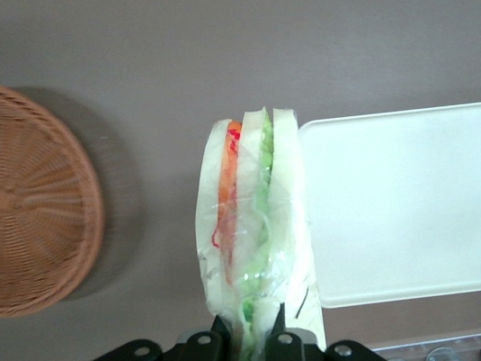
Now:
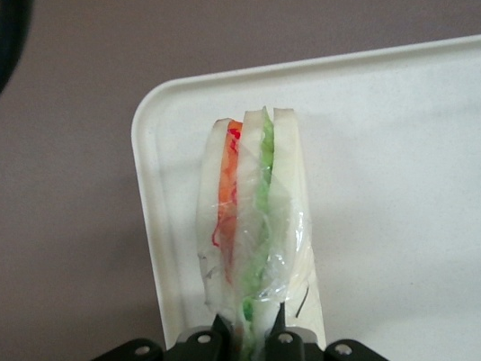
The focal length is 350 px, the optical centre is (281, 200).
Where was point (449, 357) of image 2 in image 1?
[430, 247]
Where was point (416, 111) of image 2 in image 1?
[422, 134]
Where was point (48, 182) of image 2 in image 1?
hidden
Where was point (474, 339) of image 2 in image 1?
[442, 238]
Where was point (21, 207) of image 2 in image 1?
hidden
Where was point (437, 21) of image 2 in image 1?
[433, 94]
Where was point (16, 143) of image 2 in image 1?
hidden
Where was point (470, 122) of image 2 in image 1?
[445, 140]
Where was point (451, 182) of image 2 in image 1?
[435, 167]
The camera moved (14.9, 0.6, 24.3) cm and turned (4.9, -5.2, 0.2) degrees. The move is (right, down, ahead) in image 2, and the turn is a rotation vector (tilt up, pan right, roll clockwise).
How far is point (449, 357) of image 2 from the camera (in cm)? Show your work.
In image 1: (430, 247)
Lens distortion: small
Without the rotation = (430, 247) rotated by (-4.9, 5.2, -0.2) degrees = (472, 280)
Shift in y = 280 - 357 = -77 px
Pixels from centre = 280 - 200 = 80 px
Depth = (focal length · move down - pixels from centre · move ahead) / shift = (350 · 0.6 - 80 · 24.3) / (-77) = (210 - 1944) / (-77) = -1734 / (-77) = 22.5 cm
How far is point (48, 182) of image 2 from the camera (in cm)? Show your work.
In image 1: hidden, so can't triangulate
Estimated depth ≈ 23.5 cm
